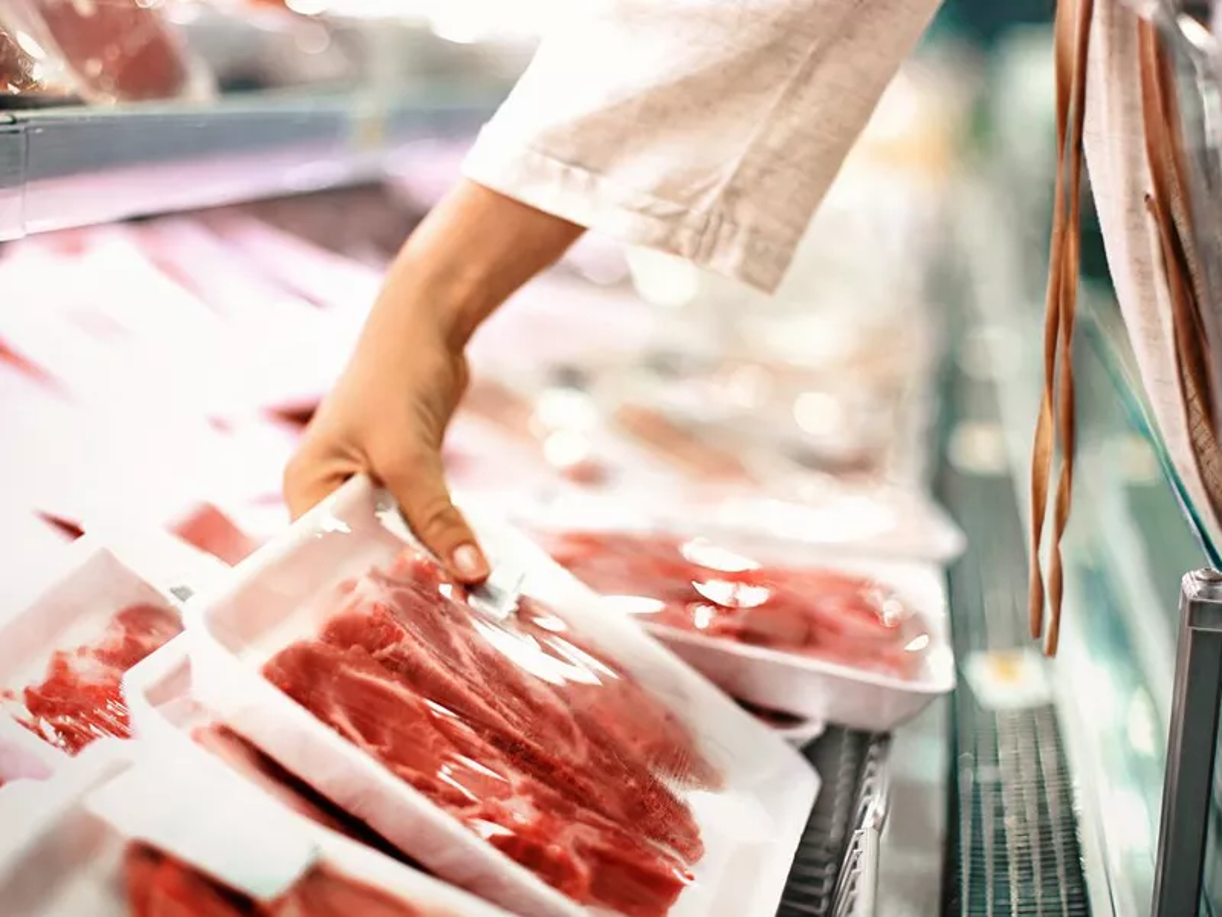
how far between the styrofoam tray at x=805, y=671 and the raw red meat at x=747, y=599
Roughly is fine. Answer: Somewhere around 8 cm.
